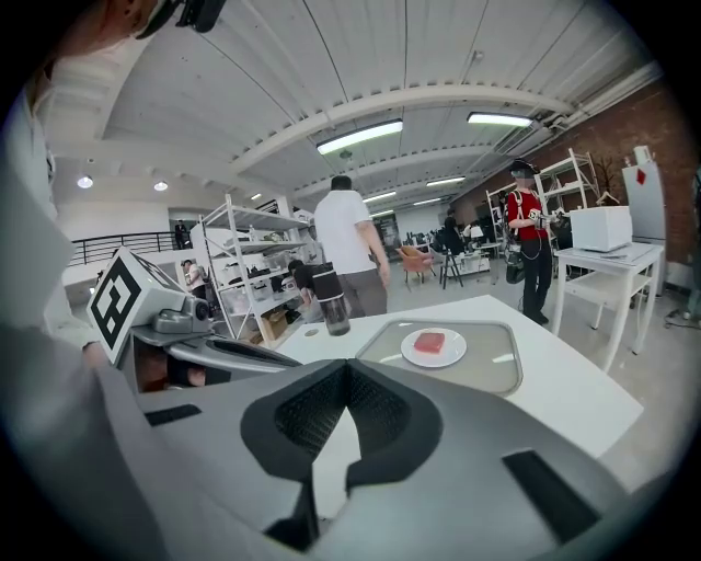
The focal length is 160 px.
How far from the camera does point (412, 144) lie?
274.8 cm

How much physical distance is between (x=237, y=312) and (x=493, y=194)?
6402mm

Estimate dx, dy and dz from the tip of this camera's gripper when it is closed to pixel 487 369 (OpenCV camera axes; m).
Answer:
(0.276, 0.124, 0.136)

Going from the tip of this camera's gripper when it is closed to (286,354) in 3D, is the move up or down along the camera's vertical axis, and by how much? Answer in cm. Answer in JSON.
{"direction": "down", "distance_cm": 20.1}

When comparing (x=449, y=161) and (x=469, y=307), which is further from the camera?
(x=449, y=161)

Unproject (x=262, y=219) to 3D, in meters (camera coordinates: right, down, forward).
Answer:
(-1.318, -0.892, 2.274)

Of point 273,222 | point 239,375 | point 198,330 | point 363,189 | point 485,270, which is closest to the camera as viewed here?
point 239,375

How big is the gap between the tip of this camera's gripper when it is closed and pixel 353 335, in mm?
460

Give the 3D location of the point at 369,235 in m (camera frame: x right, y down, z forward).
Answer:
(0.134, -0.287, 1.070)

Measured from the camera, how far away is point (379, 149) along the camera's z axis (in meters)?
2.850

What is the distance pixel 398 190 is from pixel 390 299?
366.8 centimetres

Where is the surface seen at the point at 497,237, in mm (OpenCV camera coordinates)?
(4247, -1182, 3745)

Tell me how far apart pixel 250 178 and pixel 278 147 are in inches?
39.35

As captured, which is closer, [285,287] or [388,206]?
[285,287]

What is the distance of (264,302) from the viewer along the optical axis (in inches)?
74.63

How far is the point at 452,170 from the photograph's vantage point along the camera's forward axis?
4025 millimetres

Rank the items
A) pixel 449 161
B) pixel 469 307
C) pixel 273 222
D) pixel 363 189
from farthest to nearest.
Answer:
pixel 363 189
pixel 449 161
pixel 273 222
pixel 469 307

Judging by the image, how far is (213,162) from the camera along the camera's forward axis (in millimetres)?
1699

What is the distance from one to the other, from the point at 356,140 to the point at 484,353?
263.1cm

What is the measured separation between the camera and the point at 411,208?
4.886m

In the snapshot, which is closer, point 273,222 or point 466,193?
point 273,222

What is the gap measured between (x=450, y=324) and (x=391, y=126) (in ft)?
8.061

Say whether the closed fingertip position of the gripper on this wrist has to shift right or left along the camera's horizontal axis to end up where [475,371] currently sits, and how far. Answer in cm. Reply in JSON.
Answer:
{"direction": "right", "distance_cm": 25.2}

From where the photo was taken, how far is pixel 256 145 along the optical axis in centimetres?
187.2

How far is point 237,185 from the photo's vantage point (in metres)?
2.334

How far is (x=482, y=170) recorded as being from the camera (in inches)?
150.15

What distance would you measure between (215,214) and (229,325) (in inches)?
55.43
